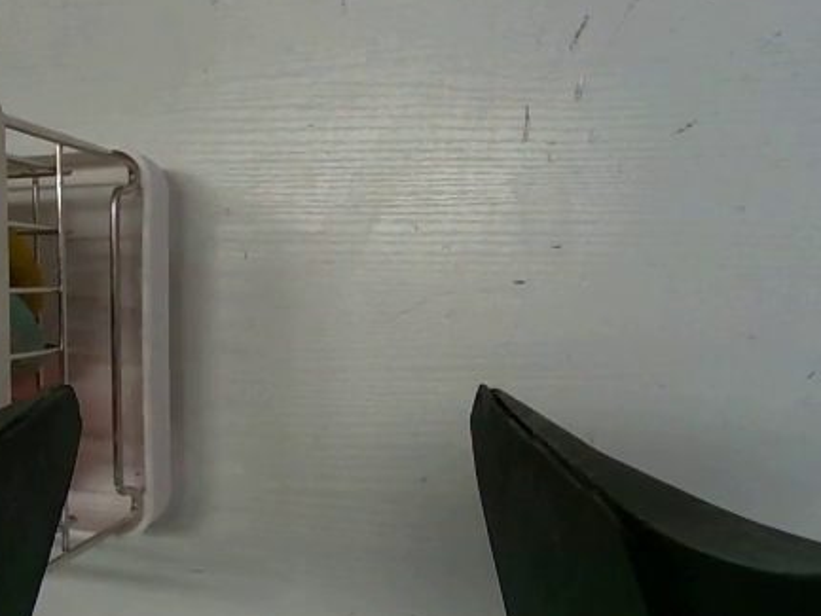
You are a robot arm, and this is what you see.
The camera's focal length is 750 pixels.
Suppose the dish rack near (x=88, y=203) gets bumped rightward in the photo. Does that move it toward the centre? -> yes
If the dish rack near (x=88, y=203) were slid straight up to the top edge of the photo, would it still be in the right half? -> no
